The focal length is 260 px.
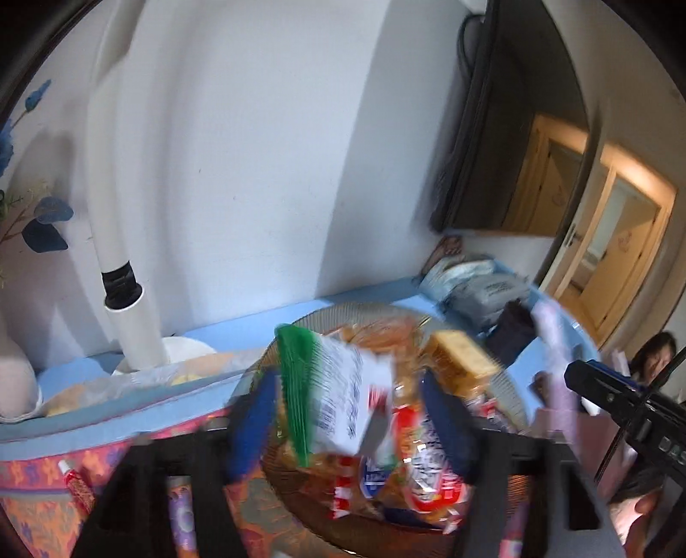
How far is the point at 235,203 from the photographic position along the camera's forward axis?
0.822 feet

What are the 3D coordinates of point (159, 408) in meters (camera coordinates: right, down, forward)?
(-0.168, 0.097, 0.184)

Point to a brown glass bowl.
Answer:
(356, 306)

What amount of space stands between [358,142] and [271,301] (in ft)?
0.802

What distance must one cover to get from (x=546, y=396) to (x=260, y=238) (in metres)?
0.490

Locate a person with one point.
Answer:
(656, 356)

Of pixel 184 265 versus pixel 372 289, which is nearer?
pixel 184 265

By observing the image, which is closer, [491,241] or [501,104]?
[501,104]

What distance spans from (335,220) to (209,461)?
1.066 ft

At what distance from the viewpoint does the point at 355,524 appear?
0.124 metres

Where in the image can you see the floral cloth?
(43, 515)

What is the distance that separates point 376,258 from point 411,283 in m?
0.126

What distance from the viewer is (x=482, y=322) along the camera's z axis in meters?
0.397

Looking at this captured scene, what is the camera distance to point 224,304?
1.049 ft

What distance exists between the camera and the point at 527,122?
29.3 cm

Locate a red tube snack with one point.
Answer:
(77, 485)

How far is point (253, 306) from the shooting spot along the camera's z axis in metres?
0.352

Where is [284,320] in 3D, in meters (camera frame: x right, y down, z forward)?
(-0.084, 0.025, 0.365)

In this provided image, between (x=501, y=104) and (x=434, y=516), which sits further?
(x=501, y=104)

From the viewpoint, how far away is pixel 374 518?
0.129 meters

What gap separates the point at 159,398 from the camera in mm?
190

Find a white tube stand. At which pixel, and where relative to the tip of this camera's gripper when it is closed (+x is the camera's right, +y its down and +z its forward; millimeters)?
(129, 318), offset (-186, -21, 42)
